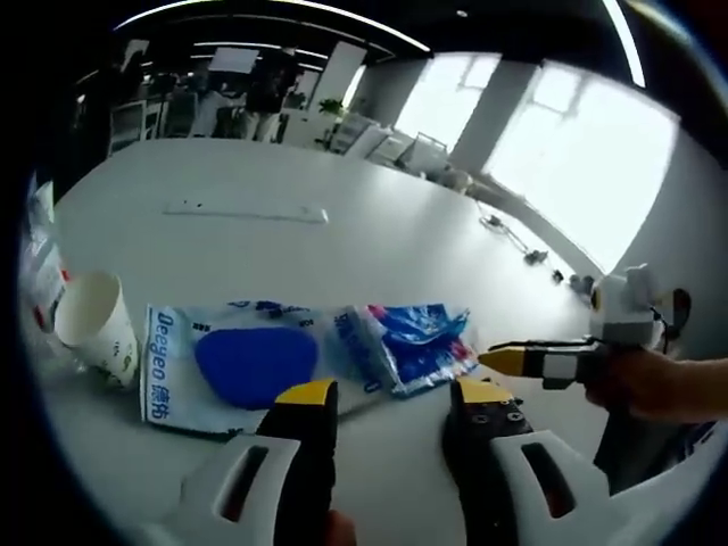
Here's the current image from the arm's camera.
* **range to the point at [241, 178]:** 0.422 metres
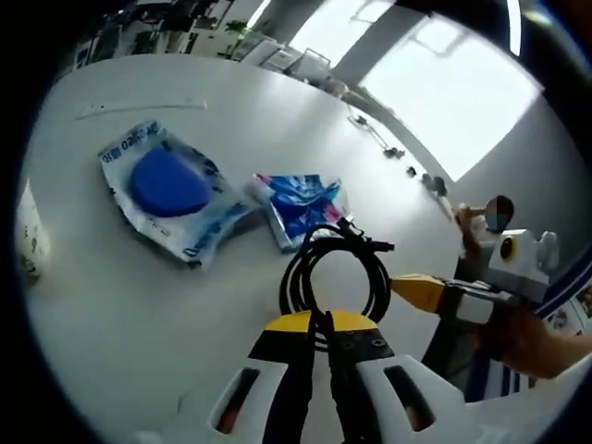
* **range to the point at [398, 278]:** 0.157 metres
